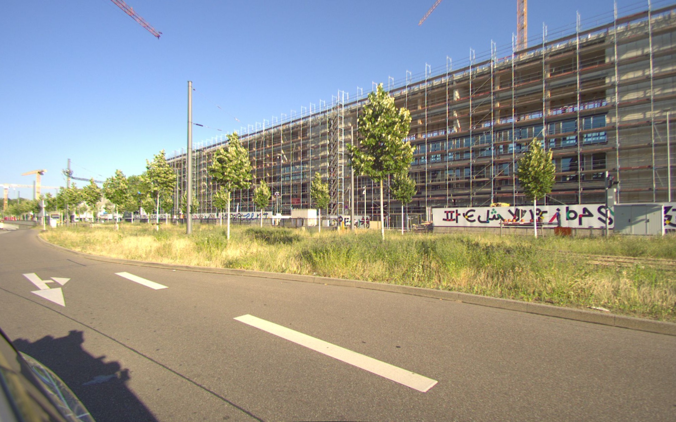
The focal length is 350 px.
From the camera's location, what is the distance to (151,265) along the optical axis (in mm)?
9880

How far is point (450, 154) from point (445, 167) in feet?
7.25

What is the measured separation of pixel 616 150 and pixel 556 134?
17.5 ft

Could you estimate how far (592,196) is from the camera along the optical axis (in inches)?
1418

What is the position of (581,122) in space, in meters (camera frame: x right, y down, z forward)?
(26.01, -8.91, 36.76)

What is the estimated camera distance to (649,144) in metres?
31.8

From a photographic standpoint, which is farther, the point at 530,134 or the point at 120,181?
the point at 530,134

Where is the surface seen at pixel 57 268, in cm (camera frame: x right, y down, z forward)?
(-804, 166, 1026)

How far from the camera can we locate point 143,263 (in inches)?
400

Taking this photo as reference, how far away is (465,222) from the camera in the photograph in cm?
3833

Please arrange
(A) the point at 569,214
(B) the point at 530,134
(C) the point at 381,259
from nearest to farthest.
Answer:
(C) the point at 381,259
(A) the point at 569,214
(B) the point at 530,134

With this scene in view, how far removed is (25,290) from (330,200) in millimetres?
29017

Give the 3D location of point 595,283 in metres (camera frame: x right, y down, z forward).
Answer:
(4.44, 1.22, 5.93)

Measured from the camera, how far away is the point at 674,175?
31803mm

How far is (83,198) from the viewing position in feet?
154

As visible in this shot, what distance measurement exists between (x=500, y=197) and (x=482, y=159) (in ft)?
17.4

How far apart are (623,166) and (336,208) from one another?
4338cm

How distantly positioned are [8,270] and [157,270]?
14.9ft

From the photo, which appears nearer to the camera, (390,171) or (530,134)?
(390,171)

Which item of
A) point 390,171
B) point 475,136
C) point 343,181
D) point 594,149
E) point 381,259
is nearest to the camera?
point 381,259

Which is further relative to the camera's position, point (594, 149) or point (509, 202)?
point (509, 202)

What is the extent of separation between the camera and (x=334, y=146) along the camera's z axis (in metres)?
58.3

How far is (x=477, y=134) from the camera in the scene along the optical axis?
147 feet
